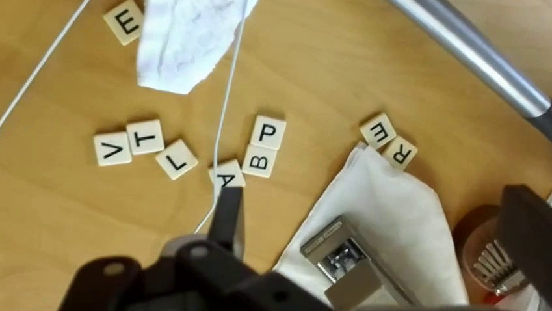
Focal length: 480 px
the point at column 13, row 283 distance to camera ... 30.0cm
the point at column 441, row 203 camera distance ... 33.0cm
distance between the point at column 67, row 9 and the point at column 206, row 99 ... 8.7cm
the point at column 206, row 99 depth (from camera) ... 28.1cm
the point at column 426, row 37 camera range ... 28.9cm
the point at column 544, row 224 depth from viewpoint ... 13.2cm
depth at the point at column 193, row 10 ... 24.6cm
